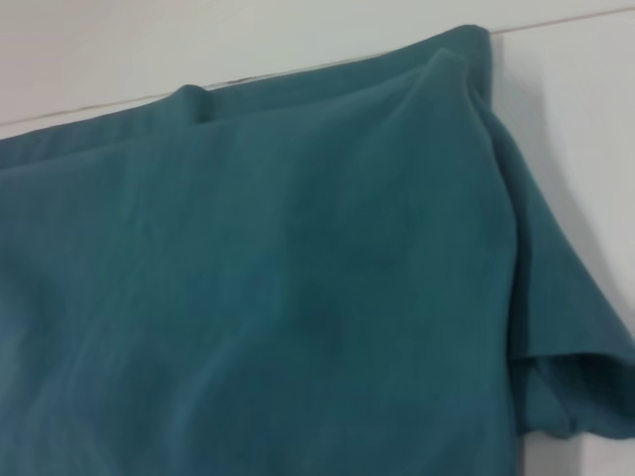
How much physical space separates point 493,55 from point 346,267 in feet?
0.437

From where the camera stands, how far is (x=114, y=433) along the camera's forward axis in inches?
9.80

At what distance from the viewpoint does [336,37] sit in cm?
34.4

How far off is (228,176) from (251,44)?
0.347 feet

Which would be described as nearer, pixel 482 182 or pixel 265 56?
pixel 482 182

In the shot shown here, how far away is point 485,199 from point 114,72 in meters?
0.281

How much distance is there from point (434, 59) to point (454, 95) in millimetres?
29

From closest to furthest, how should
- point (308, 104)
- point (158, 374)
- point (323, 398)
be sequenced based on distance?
point (323, 398), point (158, 374), point (308, 104)

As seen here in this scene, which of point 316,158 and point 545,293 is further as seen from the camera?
point 316,158

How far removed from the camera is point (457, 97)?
10.41 inches

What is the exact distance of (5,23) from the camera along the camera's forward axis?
1.650 feet

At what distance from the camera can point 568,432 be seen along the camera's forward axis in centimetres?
19.2

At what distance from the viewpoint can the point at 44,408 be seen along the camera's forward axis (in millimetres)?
271

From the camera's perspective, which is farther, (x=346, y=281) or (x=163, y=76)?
(x=163, y=76)

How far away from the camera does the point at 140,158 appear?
0.344 metres

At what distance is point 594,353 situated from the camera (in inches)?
7.77

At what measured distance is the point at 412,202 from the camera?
251 millimetres

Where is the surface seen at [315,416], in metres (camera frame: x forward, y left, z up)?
(0.221, 0.003, -0.065)

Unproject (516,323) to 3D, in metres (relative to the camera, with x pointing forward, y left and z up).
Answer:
(0.209, -0.067, -0.029)

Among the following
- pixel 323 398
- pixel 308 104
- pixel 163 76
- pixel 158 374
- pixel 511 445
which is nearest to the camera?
pixel 511 445

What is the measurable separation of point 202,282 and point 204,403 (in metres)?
0.058

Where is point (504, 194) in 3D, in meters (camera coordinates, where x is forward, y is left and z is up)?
(0.232, -0.070, 0.017)

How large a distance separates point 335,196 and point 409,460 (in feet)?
0.383
